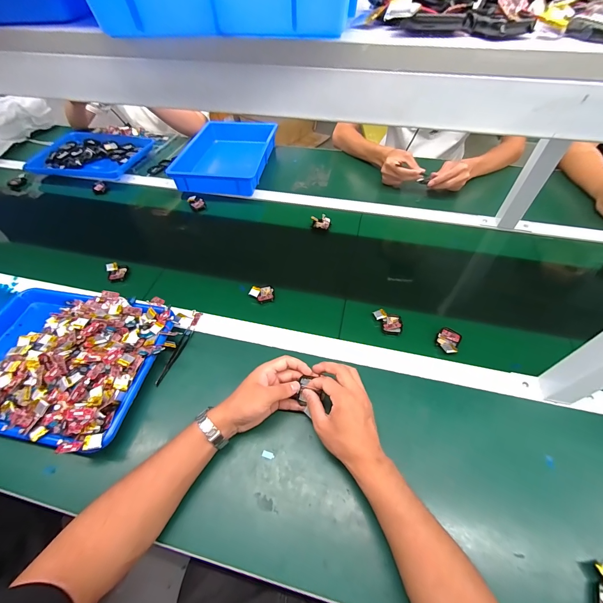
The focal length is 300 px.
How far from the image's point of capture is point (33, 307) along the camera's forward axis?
0.58 m

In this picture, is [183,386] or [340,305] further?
[340,305]

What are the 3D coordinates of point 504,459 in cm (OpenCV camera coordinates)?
(28.4, 22.0, 41.6)

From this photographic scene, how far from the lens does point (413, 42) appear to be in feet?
0.73

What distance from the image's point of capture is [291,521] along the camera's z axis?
380 millimetres

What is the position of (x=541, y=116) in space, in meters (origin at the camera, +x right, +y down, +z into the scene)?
(0.186, -0.144, 0.231)

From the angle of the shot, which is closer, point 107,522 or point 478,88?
point 478,88

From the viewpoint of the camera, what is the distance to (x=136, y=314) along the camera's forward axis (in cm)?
54.6

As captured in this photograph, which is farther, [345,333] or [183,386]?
[345,333]

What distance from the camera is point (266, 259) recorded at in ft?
4.81

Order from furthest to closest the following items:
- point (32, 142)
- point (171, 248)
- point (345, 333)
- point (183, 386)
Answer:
point (171, 248) > point (32, 142) > point (345, 333) > point (183, 386)

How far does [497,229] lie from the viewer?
0.72 metres

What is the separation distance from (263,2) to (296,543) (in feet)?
1.75

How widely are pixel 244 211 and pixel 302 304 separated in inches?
14.92

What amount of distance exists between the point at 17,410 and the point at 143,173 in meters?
0.75

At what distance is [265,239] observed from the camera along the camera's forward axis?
1431 millimetres

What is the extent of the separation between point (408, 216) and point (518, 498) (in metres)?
0.63

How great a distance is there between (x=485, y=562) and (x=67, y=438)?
560 millimetres

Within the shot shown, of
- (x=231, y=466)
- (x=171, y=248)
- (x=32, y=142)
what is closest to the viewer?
(x=231, y=466)

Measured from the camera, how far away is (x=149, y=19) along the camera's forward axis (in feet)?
0.74

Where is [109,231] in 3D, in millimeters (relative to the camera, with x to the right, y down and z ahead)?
(-919, -334, 1421)

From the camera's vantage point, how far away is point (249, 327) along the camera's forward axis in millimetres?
583

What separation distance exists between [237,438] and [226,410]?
2.69 inches
